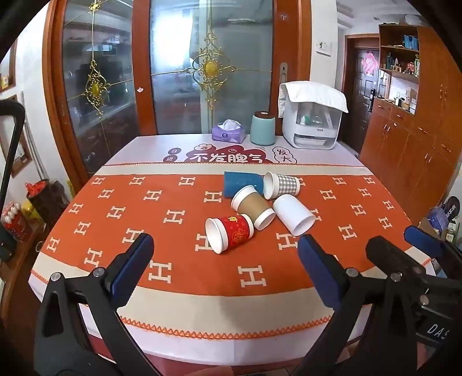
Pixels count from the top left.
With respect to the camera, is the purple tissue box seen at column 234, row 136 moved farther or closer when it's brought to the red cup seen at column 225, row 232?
closer
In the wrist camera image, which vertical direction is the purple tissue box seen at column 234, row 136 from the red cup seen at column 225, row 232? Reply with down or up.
up
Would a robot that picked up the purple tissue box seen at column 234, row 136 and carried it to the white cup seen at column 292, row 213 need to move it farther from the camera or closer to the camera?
closer
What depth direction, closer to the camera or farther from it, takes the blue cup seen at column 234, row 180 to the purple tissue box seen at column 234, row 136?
farther
